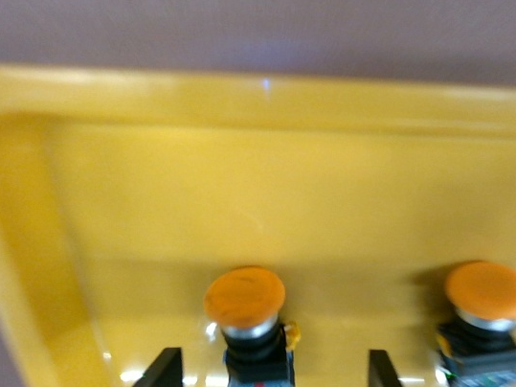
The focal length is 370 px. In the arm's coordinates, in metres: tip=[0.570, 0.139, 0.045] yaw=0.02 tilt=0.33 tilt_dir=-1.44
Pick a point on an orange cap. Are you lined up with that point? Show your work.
Orange cap: pixel (245, 296)
Spot straight below the gripper: (279, 326)
Gap right in the picture ≈ -0.016 m
Gap up in the picture ≈ 0.015 m
Picture right, in the arm's axes = (cos(yaw), sin(yaw)) = (cos(0.02), sin(0.02)) = (1.000, 0.020)
Picture up, in the arm's axes = (-sin(yaw), cos(yaw)) = (-0.020, 1.000)
Move = gap right * picture right + gap up * picture up = -0.016 * (1.000, 0.020) + 0.015 * (-0.020, 1.000) = (-0.016, 0.015) m
Goal = tip + move = (0.570, 0.139) + (-0.016, 0.015) = (0.554, 0.154) m
Distance to move = sqrt((-0.016)^2 + 0.015^2) = 0.022 m
Lined up (within 0.02 m)? 0.022 >= 0.02, so no
